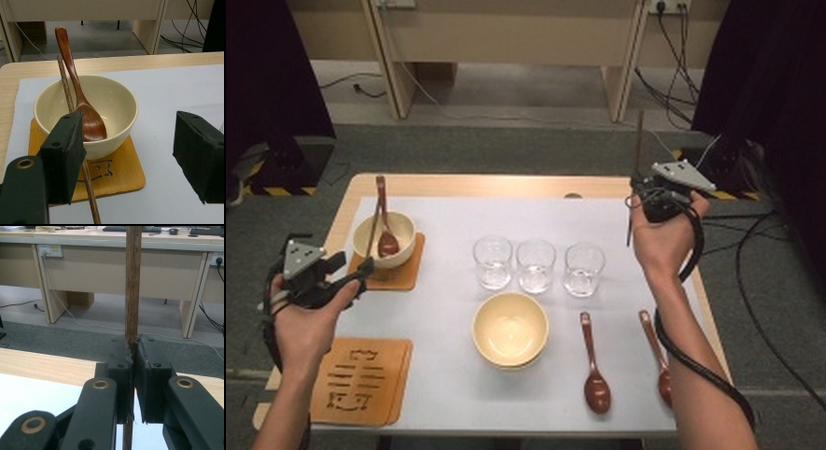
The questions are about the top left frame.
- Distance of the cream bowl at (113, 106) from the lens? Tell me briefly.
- In camera coordinates, the cream bowl at (113, 106) has a depth of 11.4 inches.
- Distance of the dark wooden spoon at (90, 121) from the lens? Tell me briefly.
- In camera coordinates, the dark wooden spoon at (90, 121) has a depth of 10.0 inches.
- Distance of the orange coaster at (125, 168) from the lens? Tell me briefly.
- In camera coordinates, the orange coaster at (125, 168) has a depth of 10.0 inches.
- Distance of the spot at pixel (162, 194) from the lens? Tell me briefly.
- In camera coordinates, the spot at pixel (162, 194) has a depth of 9.3 inches.
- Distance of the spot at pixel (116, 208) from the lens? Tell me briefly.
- In camera coordinates, the spot at pixel (116, 208) has a depth of 8.7 inches.
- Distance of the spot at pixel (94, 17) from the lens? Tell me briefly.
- In camera coordinates, the spot at pixel (94, 17) has a depth of 60.5 inches.
